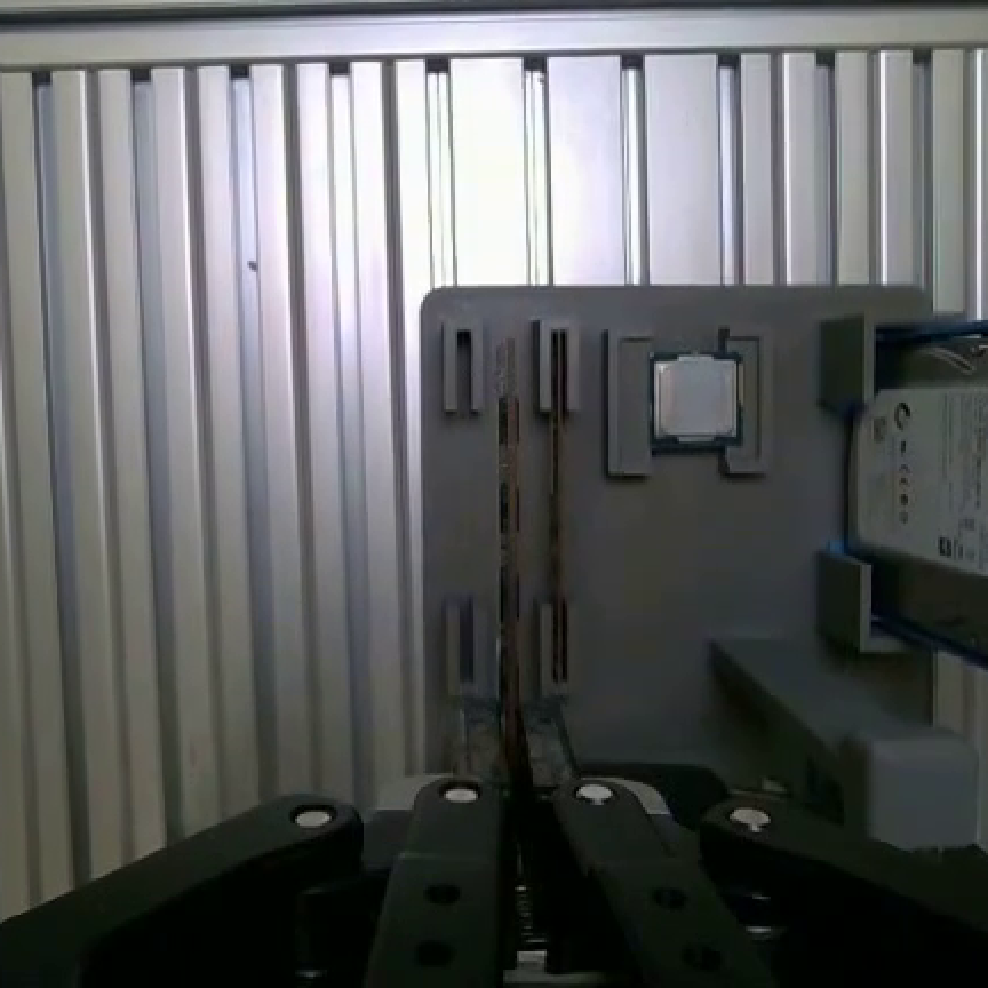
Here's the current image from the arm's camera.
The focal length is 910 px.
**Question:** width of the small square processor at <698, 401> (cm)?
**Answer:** 3.3 cm

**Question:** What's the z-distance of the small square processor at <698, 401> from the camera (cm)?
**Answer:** 35.0 cm

